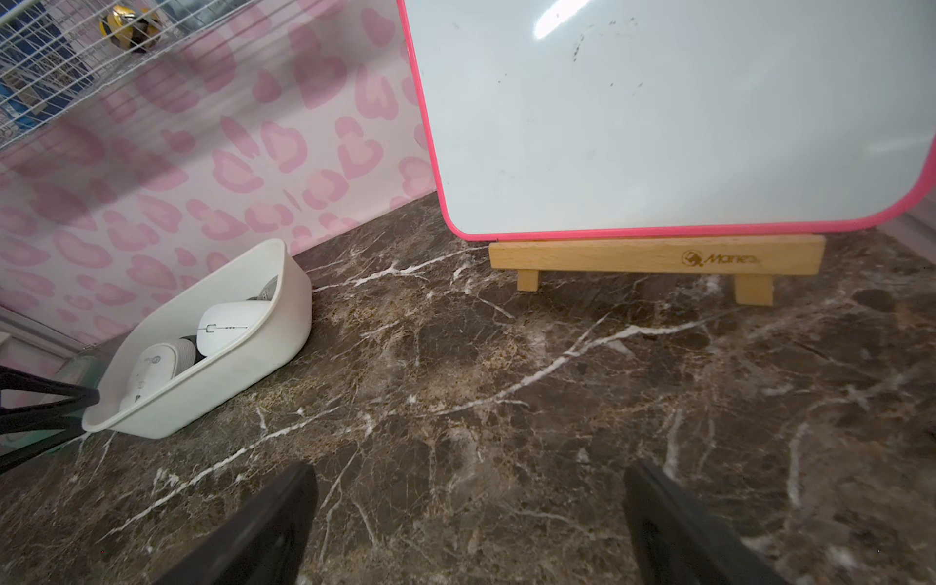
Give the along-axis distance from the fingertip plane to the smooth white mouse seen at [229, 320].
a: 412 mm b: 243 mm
b
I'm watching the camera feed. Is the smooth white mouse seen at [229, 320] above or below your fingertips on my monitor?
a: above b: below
a
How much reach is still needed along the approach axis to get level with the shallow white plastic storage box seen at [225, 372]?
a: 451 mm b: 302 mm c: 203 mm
c
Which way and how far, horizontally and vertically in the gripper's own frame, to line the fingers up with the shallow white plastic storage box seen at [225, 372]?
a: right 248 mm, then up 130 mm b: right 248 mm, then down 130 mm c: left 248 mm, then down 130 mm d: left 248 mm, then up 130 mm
c
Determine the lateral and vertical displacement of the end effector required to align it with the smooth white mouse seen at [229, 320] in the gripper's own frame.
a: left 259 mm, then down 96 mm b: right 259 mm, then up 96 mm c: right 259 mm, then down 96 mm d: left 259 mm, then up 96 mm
a
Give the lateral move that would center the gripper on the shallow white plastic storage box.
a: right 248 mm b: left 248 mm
b
